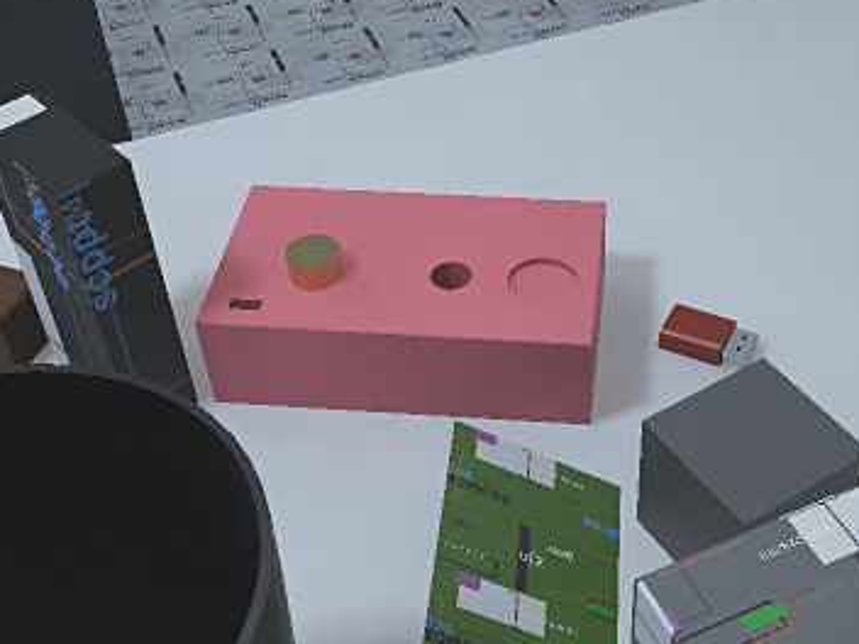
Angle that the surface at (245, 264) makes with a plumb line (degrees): 90
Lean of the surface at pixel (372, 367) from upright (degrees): 0
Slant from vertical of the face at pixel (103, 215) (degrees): 0
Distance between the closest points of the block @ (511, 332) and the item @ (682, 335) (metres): 0.02
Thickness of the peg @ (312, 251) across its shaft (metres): 0.02
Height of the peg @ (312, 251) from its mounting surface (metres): 0.01
